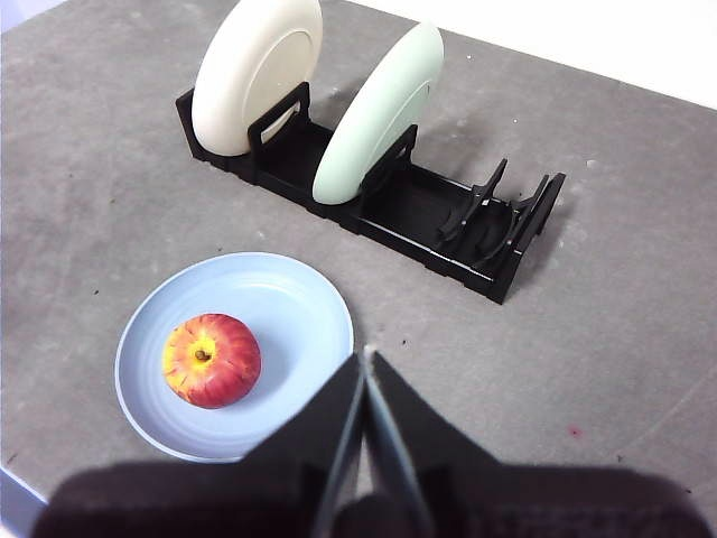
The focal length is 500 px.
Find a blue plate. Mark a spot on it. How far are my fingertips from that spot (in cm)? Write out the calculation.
Where the fingertips would meet: pixel (366, 364), depth: about 13.4 cm
Blue plate: pixel (292, 308), depth: about 47.8 cm
Forward = object depth - fingertip depth = 47.8 - 13.4 = 34.4 cm
Right of the fingertips: about -7.0 cm
Down from the fingertips: about 1.3 cm
Distance = sqrt(forward^2 + right^2 + down^2) = sqrt(34.4^2 + (-7.0)^2 + 1.3^2) = 35.1 cm
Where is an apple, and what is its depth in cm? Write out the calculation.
Location: (210, 355)
Edge pixels: (190, 319), (231, 402)
Size in the image = sqrt((231 - 190)^2 + (402 - 319)^2) = 93 px
Actual size: about 7.3 cm
Depth = focal length * actual size / size in the image = 500 * 7.3 / 93 = 39.2 cm
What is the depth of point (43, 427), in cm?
40.8
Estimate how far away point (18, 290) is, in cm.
48.5
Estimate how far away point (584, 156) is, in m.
0.61
